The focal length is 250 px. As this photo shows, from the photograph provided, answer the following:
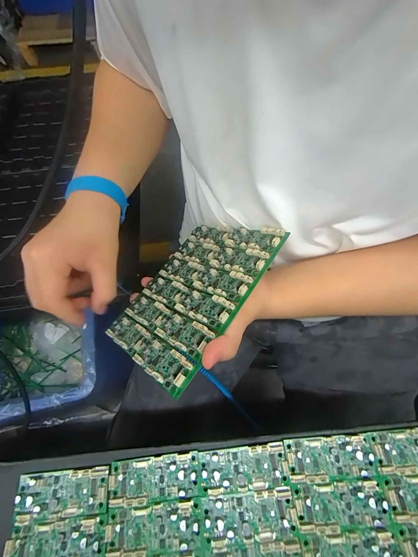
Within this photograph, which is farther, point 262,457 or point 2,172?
point 2,172

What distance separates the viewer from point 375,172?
0.636 feet

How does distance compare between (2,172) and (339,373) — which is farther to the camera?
(2,172)

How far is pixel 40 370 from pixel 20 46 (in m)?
2.10

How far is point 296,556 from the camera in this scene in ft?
0.58

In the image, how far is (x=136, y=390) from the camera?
0.41m

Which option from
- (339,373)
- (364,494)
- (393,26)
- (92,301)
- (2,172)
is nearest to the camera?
(393,26)

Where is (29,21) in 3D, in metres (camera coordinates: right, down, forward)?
(-1.159, -1.660, 1.603)

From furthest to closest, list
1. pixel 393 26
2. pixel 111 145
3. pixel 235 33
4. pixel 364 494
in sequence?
pixel 111 145 > pixel 364 494 > pixel 235 33 > pixel 393 26

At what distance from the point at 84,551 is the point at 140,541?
4.0 cm

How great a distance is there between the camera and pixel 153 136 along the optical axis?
34.1 centimetres

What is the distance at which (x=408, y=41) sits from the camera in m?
0.14

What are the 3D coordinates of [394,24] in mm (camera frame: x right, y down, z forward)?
(102, -140, 137)

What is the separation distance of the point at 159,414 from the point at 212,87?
40.1 cm

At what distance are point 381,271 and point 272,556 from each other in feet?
0.81

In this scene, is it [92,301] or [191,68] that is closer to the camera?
[191,68]

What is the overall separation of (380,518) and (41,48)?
2515mm

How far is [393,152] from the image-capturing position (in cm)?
17.8

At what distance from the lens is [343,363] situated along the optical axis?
0.37 metres

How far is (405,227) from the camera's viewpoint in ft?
0.76

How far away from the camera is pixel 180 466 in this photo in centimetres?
20.3

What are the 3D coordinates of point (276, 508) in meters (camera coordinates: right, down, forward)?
(0.052, 0.176, 0.190)

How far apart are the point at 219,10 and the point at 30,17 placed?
238.7 cm
